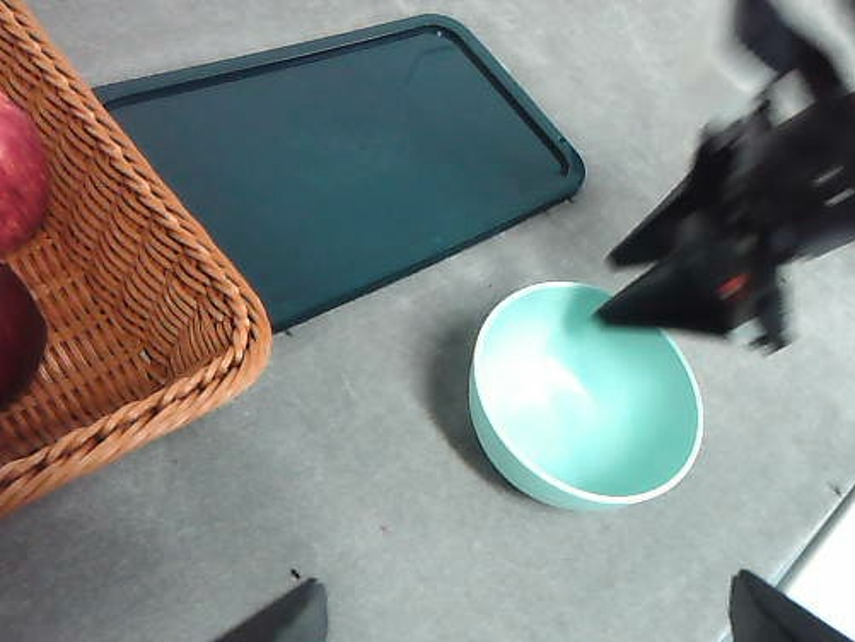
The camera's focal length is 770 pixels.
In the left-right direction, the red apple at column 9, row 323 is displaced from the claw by 7 inches to the left.
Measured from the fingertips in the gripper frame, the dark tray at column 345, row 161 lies 4 inches to the left, 2 inches up and 14 inches forward.
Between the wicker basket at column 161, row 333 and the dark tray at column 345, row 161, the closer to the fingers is the wicker basket.
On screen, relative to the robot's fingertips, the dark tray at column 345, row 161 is higher.
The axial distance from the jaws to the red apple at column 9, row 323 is 7 inches.
